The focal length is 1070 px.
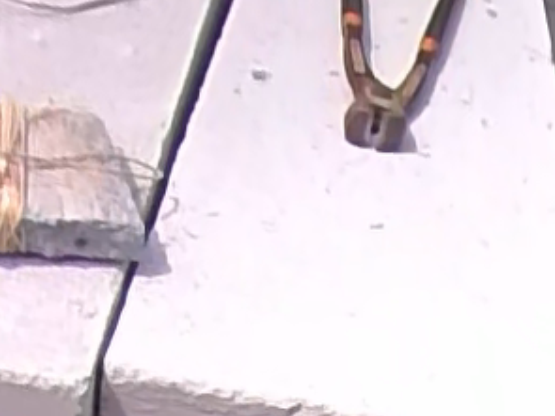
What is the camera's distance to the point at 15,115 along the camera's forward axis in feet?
1.480

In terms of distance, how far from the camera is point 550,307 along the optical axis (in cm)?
44.1

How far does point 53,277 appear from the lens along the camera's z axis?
408mm

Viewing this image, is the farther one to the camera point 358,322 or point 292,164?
point 292,164

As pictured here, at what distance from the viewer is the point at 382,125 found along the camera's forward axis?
1.701ft

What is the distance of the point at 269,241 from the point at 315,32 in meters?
0.196

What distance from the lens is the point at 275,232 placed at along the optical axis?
47.1 cm

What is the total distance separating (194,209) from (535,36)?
0.270 meters

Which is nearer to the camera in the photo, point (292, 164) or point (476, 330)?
point (476, 330)

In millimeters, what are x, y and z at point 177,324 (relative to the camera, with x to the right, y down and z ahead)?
(-38, 44, 407)

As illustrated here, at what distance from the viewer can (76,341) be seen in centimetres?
38.9

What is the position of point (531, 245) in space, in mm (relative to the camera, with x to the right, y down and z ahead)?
(117, 17, 485)

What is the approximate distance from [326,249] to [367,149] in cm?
8.2

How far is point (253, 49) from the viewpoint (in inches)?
23.51

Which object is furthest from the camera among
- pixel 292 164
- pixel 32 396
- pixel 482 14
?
pixel 482 14

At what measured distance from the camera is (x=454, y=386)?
1.318 feet

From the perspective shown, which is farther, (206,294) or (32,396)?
(206,294)

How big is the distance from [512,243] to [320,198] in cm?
9.1

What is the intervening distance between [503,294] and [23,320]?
200mm

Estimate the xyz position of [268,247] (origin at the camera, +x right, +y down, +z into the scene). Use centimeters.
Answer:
(-0.4, 1.7, 46.0)

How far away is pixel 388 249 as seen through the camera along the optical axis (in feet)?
1.531

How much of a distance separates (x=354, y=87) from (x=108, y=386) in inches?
9.83

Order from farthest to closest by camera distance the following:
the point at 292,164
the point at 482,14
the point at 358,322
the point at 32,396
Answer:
the point at 482,14, the point at 292,164, the point at 358,322, the point at 32,396
